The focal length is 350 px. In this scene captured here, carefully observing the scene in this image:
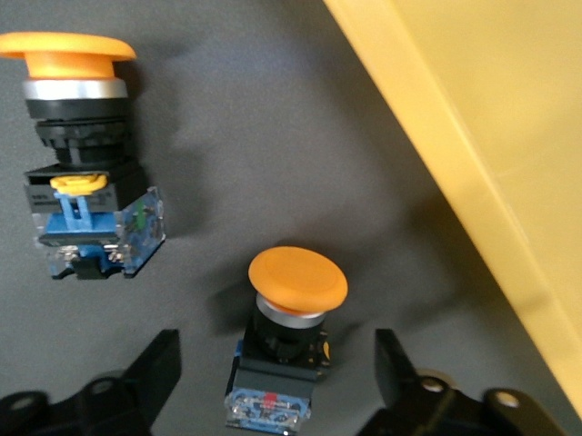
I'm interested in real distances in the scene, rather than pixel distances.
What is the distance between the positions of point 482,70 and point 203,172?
113 mm

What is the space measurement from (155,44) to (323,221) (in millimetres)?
93

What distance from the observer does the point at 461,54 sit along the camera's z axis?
127 millimetres

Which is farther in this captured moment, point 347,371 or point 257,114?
point 347,371

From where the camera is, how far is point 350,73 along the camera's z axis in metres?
0.130

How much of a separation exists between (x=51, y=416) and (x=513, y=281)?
0.504 ft

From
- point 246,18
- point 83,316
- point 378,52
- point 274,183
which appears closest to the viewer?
point 378,52

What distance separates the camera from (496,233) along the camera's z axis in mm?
117

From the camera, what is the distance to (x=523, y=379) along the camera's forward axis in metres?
0.178

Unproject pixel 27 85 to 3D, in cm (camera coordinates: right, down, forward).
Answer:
(-7.8, -3.9, 10.2)

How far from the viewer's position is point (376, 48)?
0.099 metres

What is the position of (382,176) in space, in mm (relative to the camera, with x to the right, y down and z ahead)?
(36, -17, 143)

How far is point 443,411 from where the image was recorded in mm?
94

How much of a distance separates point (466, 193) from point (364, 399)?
0.126 meters

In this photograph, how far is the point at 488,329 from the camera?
168 millimetres

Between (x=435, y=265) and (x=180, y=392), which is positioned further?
(x=180, y=392)

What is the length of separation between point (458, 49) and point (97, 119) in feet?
0.413

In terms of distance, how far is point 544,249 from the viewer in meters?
0.152

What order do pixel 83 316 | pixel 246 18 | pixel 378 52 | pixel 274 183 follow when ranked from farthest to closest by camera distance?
1. pixel 83 316
2. pixel 274 183
3. pixel 246 18
4. pixel 378 52

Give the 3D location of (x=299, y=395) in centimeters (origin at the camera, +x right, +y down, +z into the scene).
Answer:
(0.3, 7.2, 14.4)

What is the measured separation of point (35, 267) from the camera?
0.511ft

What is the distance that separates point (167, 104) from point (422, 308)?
0.142 m

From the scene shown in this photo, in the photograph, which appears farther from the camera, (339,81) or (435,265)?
(435,265)
